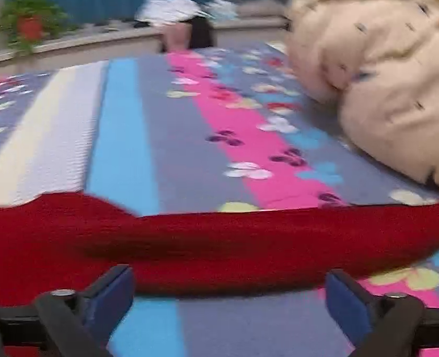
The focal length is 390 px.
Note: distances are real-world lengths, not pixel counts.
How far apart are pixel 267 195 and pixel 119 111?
1.571 feet

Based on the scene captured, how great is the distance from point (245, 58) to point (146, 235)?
1078mm

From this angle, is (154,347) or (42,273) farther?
(42,273)

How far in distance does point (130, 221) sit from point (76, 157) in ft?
0.988

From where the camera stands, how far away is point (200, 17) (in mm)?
1876

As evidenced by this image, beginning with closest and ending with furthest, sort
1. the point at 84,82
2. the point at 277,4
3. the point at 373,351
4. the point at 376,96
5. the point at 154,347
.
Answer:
the point at 373,351 → the point at 154,347 → the point at 376,96 → the point at 84,82 → the point at 277,4

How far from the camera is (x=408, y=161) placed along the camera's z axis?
49.4 cm

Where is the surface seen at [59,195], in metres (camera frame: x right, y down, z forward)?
(-0.184, 0.019, 0.426)

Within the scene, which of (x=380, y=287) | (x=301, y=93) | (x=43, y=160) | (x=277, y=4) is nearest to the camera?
(x=380, y=287)

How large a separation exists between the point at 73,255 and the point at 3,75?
70.52 inches

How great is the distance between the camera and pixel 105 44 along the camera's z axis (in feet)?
5.991

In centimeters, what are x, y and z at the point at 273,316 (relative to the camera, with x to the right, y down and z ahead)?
(4.4, 11.3, 30.6)

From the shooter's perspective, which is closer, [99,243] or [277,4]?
[99,243]

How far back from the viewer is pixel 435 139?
1.477 ft

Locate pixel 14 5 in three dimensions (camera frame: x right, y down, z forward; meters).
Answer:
(-1.121, -0.941, 1.780)

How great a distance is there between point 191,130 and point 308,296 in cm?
45.3

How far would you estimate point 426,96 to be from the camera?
0.460m

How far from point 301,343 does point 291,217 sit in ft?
0.497

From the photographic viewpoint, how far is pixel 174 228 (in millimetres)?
368

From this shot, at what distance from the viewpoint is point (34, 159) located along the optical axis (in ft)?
2.061

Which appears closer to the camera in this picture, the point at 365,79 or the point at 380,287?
the point at 380,287

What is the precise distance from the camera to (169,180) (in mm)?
539

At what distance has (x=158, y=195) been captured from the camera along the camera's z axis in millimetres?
501
